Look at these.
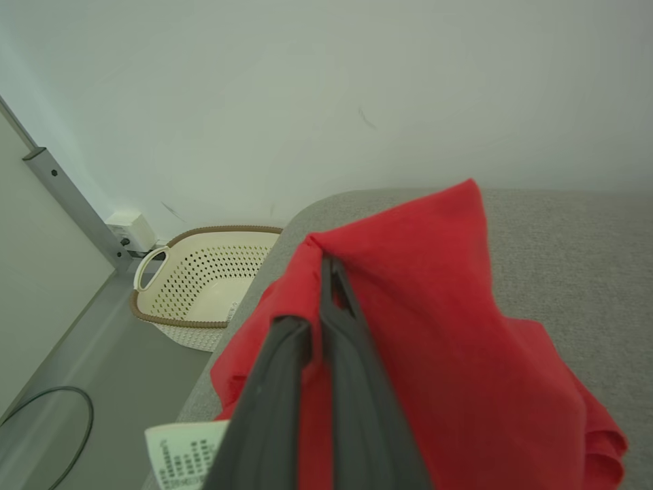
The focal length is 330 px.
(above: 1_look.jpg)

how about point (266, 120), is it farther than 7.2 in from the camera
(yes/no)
Yes.

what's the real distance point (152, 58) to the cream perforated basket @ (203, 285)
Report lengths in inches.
15.7 in.

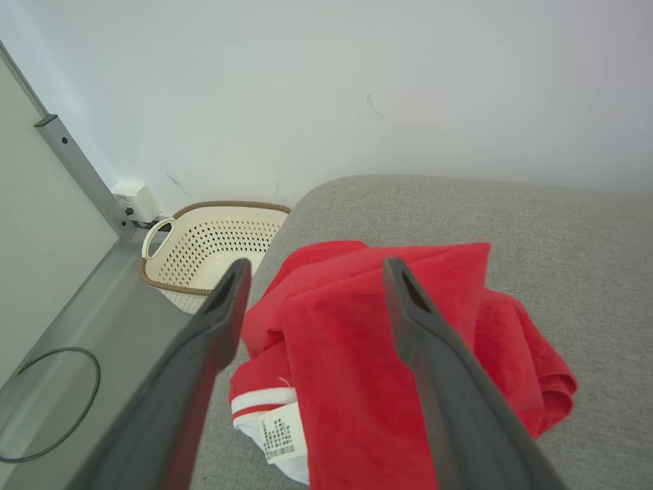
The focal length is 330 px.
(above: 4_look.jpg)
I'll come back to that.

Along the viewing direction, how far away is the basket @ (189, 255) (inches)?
25.8 in.

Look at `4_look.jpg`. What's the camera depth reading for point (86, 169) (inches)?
24.0 in.

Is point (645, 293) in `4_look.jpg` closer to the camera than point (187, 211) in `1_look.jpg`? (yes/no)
Yes.

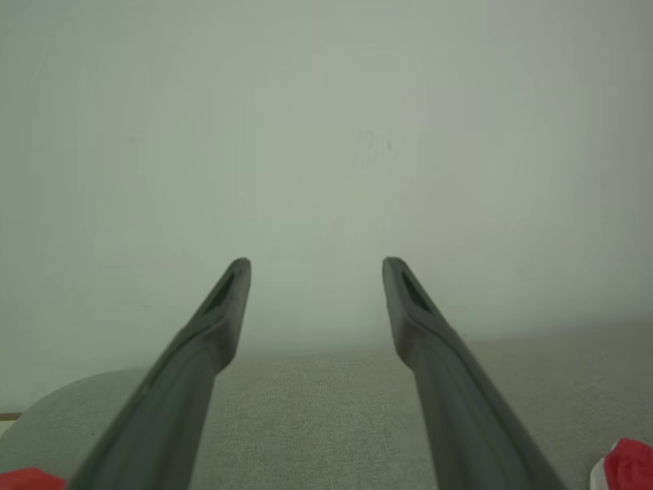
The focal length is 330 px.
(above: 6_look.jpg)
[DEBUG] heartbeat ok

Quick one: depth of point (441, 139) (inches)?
18.2 in.

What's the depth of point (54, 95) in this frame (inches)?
14.3 in.

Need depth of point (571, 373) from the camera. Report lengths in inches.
14.3 in.

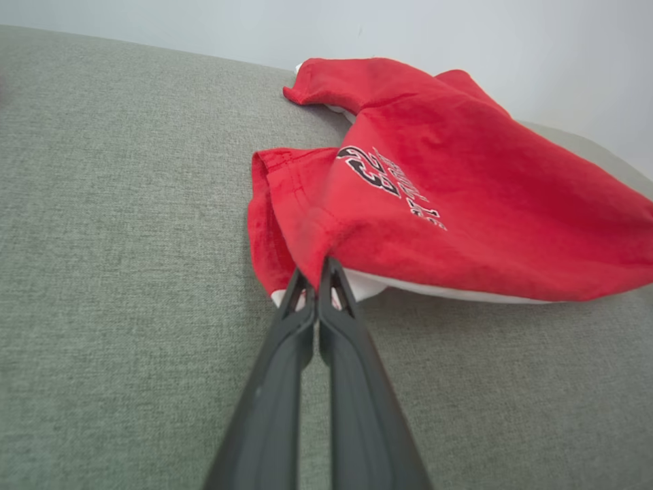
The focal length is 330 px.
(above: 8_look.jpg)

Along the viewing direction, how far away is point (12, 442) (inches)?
3.8 in.

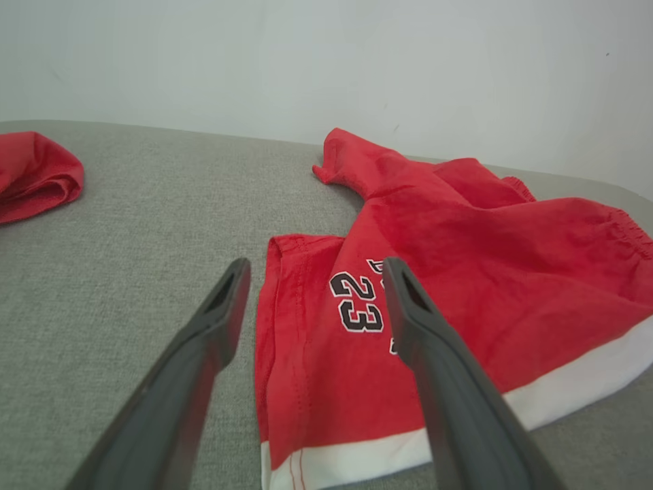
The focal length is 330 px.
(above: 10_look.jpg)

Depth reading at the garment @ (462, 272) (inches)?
8.7 in.

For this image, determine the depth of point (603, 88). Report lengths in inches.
25.5 in.

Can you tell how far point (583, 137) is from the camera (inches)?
27.6 in.

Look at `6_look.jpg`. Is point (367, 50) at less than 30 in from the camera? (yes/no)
Yes.

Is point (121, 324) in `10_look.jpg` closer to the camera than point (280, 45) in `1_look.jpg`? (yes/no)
Yes.

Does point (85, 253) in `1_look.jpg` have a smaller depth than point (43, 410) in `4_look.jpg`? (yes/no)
No.

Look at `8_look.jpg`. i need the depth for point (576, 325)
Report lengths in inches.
7.7 in.

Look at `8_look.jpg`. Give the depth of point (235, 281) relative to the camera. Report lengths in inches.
5.9 in.

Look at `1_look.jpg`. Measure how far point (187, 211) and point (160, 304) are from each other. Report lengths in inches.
7.0 in.

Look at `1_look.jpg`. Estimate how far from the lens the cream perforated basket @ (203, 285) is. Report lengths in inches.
25.3 in.

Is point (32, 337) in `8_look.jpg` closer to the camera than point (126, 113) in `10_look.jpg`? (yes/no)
Yes.

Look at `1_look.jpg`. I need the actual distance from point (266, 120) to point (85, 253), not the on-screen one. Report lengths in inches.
20.5 in.

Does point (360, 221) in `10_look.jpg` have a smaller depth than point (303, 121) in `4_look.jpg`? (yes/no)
Yes.

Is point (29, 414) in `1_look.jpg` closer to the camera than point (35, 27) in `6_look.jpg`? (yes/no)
No.

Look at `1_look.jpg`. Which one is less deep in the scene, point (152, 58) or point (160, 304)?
Point (152, 58).

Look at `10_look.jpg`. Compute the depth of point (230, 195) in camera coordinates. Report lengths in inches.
10.3 in.

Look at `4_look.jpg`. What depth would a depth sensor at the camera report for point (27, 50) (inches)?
18.7 in.

